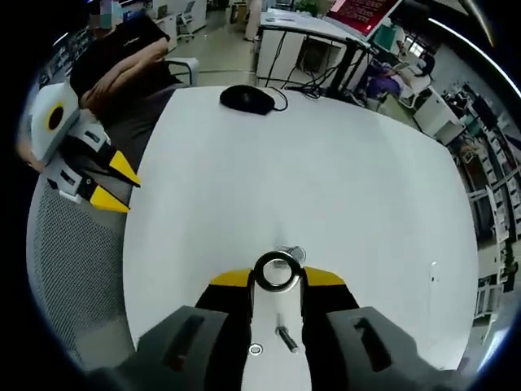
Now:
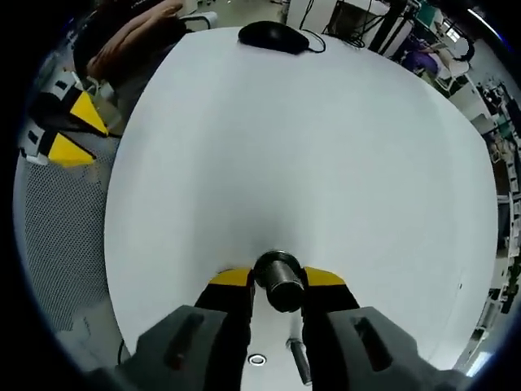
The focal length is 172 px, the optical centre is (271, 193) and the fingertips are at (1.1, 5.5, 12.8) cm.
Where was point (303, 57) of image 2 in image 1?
[270, 116]
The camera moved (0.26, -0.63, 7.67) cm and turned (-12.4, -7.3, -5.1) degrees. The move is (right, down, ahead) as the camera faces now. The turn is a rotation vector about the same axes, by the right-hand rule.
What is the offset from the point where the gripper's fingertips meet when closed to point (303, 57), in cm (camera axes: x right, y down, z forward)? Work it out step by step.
In image 1: (270, 116)
Lens distortion: too large to triangulate
Estimated depth ~ 19.1 cm
Right of the camera ~ 4.7 cm
Down from the camera ~ -20.1 cm
Offset = (right, down, depth) - fingertips = (4.7, -20.1, 19.1) - (1.1, 5.5, 12.8) = (3.6, -25.6, 6.3) cm
Would closing now pinch that exact spot? no
